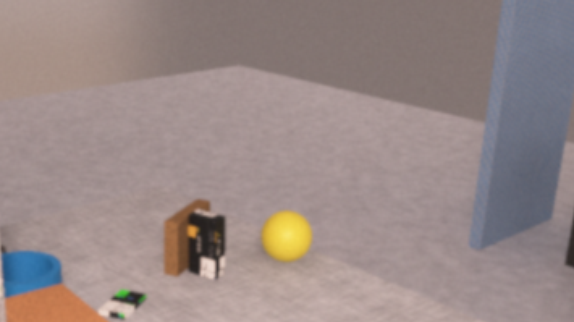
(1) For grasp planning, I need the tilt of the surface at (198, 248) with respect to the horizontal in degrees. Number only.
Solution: 90
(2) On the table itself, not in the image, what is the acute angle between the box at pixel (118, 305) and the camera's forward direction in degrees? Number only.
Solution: 15
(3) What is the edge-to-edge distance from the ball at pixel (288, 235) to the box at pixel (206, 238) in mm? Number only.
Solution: 61
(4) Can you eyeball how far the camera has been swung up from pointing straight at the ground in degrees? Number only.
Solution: 73
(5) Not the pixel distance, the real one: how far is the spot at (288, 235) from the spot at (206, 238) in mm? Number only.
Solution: 108
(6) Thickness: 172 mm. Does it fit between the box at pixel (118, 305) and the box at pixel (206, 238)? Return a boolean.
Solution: False
